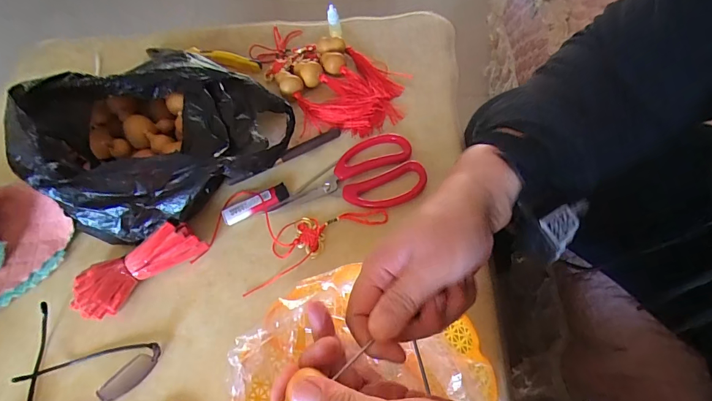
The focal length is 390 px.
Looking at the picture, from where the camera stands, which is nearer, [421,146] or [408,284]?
[408,284]

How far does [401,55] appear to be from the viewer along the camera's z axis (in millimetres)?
578

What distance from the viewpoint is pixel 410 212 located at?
1.431ft

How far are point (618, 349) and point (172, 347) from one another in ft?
1.708

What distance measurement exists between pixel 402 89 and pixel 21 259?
512mm

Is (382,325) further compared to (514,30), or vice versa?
(514,30)

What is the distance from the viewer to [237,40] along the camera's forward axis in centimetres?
65.5

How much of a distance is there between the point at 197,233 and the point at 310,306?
0.854 feet

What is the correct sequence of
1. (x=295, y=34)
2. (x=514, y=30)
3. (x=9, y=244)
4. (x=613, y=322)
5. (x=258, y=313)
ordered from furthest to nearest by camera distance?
(x=514, y=30) → (x=295, y=34) → (x=613, y=322) → (x=9, y=244) → (x=258, y=313)

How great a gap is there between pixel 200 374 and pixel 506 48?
937mm

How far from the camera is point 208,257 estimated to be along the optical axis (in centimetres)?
44.0

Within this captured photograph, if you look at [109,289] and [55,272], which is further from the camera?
[55,272]

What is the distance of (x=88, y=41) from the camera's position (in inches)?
25.99

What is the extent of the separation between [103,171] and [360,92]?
1.045ft

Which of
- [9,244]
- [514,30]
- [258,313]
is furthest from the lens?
[514,30]

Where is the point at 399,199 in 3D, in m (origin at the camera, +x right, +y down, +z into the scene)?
(0.051, -0.001, 0.445)

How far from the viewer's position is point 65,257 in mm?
453

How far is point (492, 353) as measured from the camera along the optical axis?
359mm

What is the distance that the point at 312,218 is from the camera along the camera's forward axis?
44.7cm

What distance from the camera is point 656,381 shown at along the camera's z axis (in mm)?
439

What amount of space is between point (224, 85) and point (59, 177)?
0.221 m

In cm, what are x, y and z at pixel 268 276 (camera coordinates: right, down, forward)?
(-9.5, 8.2, 41.8)

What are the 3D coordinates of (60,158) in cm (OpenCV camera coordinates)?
(-30.0, -4.3, 39.2)
